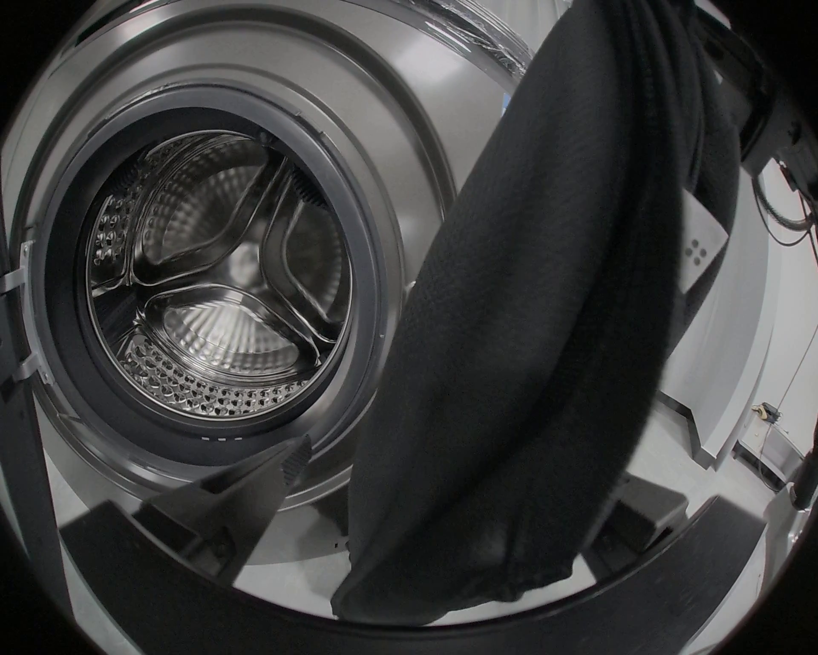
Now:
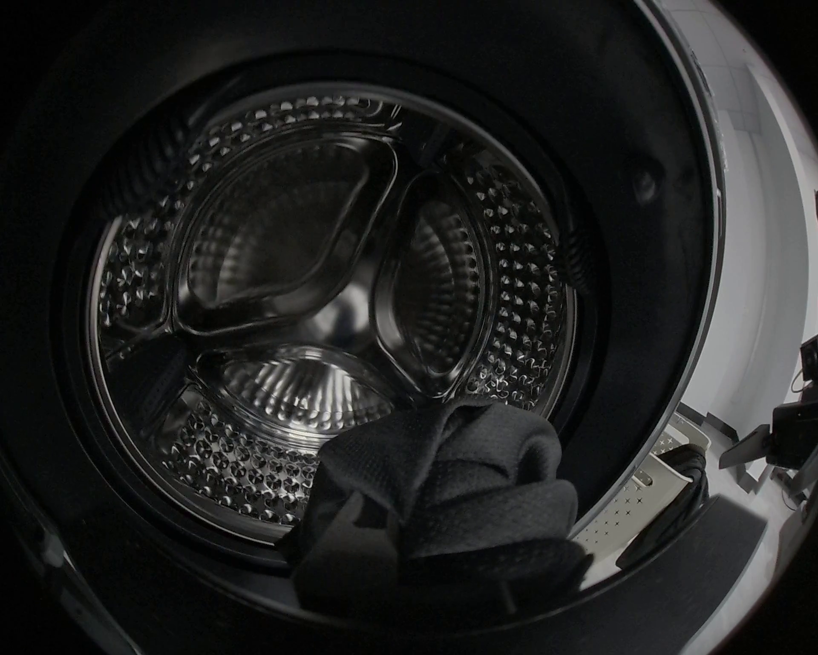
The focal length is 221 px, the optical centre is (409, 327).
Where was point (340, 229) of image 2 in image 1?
[244, 202]
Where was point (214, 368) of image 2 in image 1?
[156, 311]
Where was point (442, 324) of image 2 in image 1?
[334, 277]
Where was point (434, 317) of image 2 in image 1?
[325, 271]
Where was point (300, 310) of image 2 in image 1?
[215, 262]
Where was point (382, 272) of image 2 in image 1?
[274, 232]
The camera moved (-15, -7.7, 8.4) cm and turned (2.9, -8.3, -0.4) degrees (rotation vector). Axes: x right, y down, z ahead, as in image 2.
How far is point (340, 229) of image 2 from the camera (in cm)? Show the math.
In image 1: (244, 202)
Lens distortion: too large to triangulate
Estimated depth ≈ 25.8 cm
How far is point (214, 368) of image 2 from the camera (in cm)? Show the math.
In image 1: (156, 311)
Lens distortion: too large to triangulate
Estimated depth ≈ 26.6 cm
